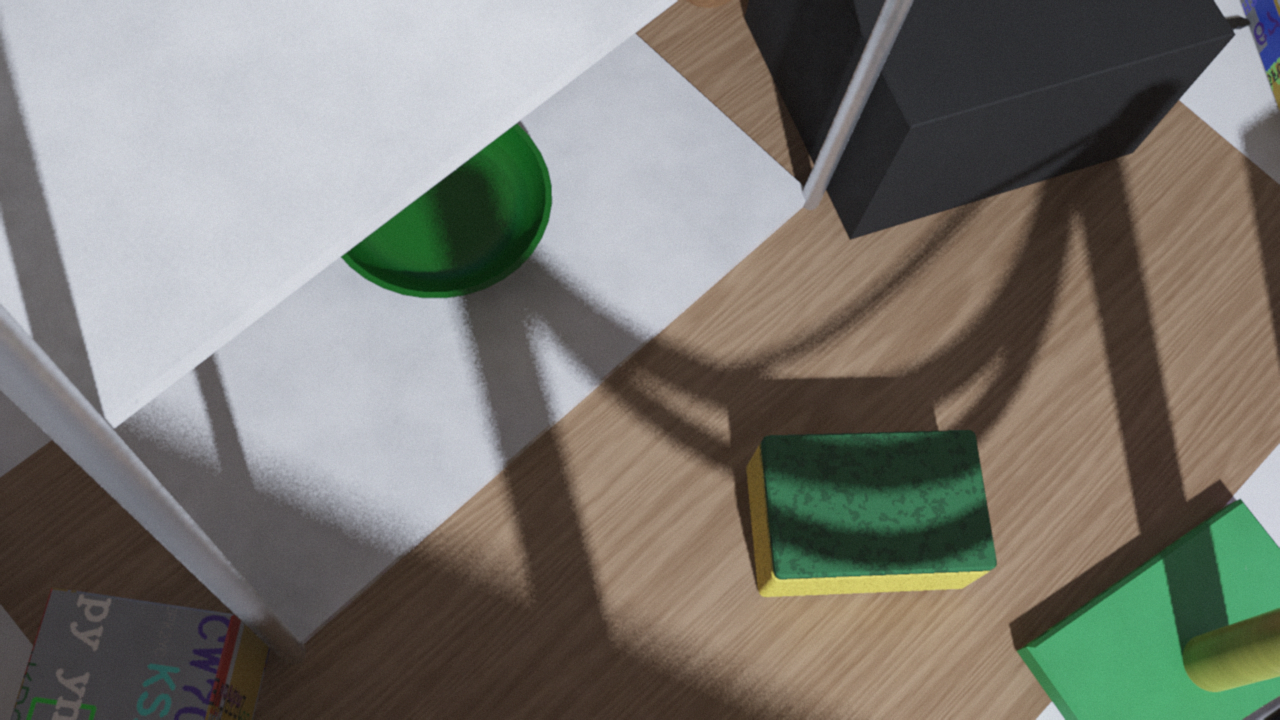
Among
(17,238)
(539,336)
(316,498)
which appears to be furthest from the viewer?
(539,336)

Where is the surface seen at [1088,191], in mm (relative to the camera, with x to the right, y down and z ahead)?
(217, -82, 615)

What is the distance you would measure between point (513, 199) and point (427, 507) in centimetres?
14.4

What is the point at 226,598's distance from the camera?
0.377 m

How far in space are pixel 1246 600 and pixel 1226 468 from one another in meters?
0.065

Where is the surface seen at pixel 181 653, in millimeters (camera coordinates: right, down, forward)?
(-154, 98, 425)

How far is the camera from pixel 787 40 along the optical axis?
590 mm

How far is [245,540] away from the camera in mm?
507

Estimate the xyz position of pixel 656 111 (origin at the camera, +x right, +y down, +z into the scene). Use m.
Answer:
(0.008, -0.118, 0.601)

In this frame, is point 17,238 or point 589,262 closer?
point 17,238

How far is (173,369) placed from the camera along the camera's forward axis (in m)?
0.259

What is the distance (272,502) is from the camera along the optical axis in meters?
0.513

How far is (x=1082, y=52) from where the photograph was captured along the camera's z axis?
52.4 cm

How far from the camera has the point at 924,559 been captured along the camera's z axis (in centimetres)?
49.6

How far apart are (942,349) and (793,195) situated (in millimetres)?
99

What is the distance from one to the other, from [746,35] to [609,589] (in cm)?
28.6

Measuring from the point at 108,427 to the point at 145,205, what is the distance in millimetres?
50

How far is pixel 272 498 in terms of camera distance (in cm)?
51.4

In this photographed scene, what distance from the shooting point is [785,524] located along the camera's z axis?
49.6 centimetres

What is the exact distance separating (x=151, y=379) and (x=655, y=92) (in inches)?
15.24

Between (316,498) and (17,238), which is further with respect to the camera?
(316,498)

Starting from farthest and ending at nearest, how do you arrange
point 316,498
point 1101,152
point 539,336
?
point 1101,152, point 539,336, point 316,498
